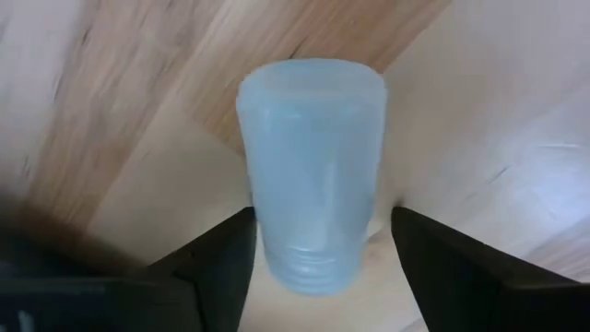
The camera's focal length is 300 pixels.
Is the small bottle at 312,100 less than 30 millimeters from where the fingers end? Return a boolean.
false
